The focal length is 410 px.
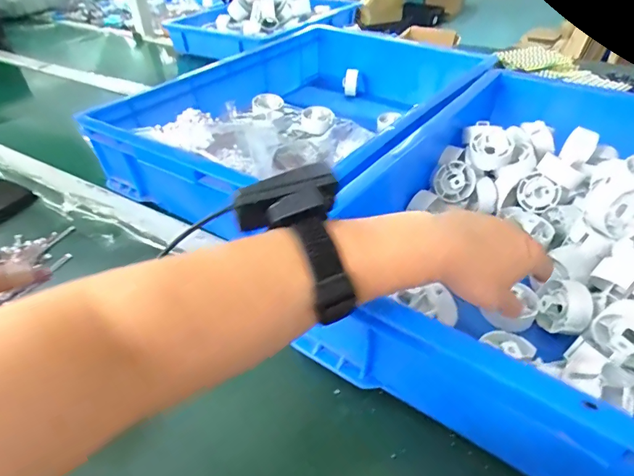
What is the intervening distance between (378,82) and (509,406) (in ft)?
2.607

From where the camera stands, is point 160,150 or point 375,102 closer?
point 160,150

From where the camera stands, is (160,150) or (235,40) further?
(235,40)

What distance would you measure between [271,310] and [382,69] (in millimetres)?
788

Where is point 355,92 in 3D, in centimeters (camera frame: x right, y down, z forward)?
(8.4, -31.6, 88.4)

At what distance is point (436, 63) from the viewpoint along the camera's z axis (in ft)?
2.645

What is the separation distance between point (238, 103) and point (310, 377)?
599 millimetres

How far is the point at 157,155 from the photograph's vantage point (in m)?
0.510

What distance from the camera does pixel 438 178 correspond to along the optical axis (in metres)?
0.542

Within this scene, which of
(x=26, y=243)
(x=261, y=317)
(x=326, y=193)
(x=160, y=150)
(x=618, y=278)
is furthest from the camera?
(x=26, y=243)

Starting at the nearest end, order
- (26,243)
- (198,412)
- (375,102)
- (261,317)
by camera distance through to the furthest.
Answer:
(261,317), (198,412), (26,243), (375,102)

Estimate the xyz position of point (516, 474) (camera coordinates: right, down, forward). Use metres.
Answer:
(0.158, 0.187, 0.321)

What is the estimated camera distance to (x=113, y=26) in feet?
5.203

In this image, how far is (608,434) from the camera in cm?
22.7

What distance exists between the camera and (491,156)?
55.0 centimetres

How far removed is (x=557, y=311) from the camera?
0.401 m

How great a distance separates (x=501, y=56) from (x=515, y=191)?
681mm

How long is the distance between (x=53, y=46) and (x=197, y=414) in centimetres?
168.5

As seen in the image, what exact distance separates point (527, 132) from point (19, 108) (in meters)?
1.801

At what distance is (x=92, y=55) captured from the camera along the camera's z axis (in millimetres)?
1767

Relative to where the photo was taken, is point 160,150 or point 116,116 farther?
point 116,116

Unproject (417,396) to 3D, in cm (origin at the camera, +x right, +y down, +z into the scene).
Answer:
(8.5, 13.4, 34.3)

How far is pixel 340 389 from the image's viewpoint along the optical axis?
1.264 ft
